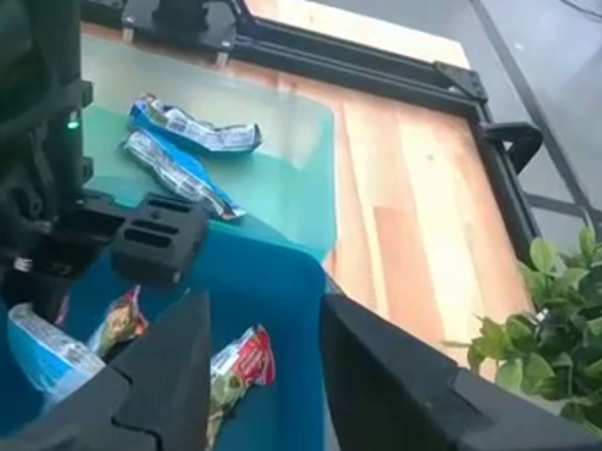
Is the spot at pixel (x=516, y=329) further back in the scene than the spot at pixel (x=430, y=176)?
nope
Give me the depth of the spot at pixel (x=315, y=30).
705 millimeters
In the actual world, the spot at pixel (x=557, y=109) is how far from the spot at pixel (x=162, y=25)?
2631 millimeters
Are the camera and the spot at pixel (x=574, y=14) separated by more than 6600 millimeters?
nope
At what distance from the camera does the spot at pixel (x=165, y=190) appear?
478 millimeters
